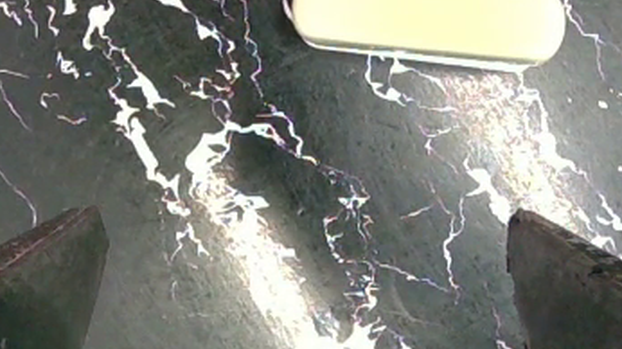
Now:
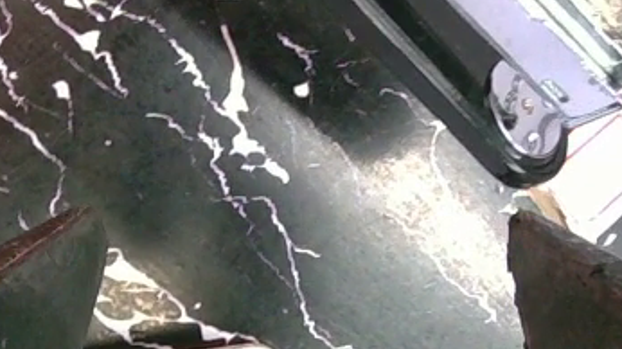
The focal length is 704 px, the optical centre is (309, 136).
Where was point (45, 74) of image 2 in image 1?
out of view
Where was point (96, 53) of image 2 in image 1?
out of view
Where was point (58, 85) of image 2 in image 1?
out of view
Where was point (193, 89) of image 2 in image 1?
out of view
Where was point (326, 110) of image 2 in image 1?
out of view
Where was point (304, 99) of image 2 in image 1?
out of view
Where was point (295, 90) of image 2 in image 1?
out of view
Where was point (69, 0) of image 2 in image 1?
out of view
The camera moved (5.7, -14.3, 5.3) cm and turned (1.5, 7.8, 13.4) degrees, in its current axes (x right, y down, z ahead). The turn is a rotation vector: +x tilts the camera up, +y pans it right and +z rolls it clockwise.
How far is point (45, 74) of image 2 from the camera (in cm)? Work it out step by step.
Match in image 1: out of view, so can't triangulate
Depth by eye ≈ 26.2 cm
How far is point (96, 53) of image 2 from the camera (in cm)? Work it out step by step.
Match in image 1: out of view, so can't triangulate
Depth by eye ≈ 26.4 cm
